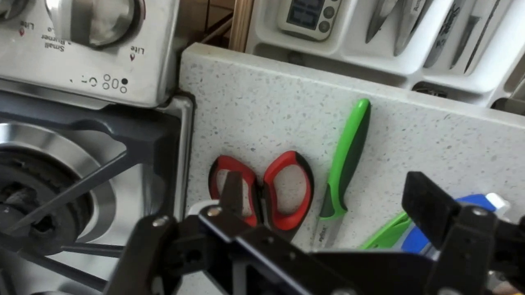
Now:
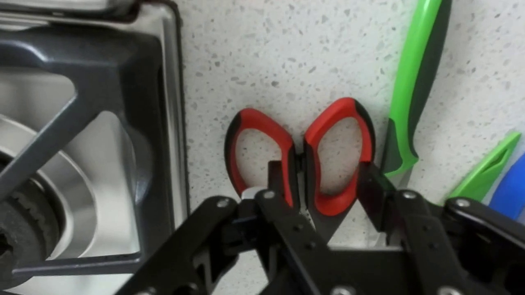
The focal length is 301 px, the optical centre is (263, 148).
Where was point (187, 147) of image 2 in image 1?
[188, 180]
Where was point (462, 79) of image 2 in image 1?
[380, 164]
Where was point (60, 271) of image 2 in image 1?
[93, 252]
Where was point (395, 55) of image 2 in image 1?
[334, 144]
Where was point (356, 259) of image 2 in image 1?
on the gripper
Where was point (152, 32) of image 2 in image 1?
[177, 115]
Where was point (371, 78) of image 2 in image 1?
[318, 154]
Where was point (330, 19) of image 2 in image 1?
[292, 117]
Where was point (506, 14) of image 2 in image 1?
[410, 130]
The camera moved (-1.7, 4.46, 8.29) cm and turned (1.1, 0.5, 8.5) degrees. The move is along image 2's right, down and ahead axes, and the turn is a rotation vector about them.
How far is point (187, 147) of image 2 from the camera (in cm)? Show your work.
Match in image 1: (188, 180)
Lens distortion: small
Corrected for the turn = (188, 180) rotated by (-1.1, -0.5, -8.5) degrees = (191, 197)
Disparity in y = 197 - 147 = 50 px
Pixels from centre = 197 - 148 = 49 px
Depth = (focal length * move down - pixels from centre * move ahead) / disparity = (301 * 4.46 - 49 * 8.29) / 50 = (1342.46 - 406.21) / 50 = 936.25 / 50 = 18.7 cm
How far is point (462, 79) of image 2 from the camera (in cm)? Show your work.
Match in image 1: (380, 164)
Lens distortion: small
Corrected for the turn = (380, 164) rotated by (-1.1, -0.5, -8.5) degrees = (379, 152)
Disparity in x = 379 - 462 = -83 px
Pixels from centre = 379 - 263 = 116 px
Depth = (focal length * move right - pixels from centre * move ahead) / disparity = (301 * (-1.7) - 116 * 8.29) / (-83) = (-511.7 - 961.64) / (-83) = -1473.34 / (-83) = 17.8 cm
